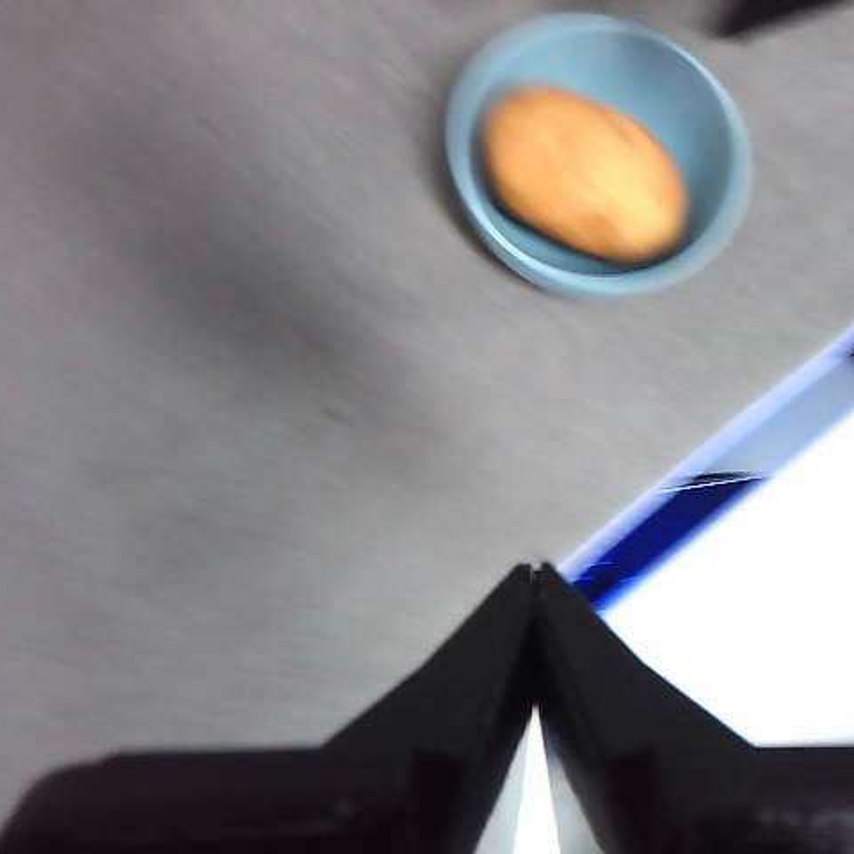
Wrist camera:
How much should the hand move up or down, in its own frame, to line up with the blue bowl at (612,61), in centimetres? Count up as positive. 9.7
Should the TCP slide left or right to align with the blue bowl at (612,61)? right
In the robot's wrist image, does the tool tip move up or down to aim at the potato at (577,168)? up
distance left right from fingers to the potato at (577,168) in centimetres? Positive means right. 1.7
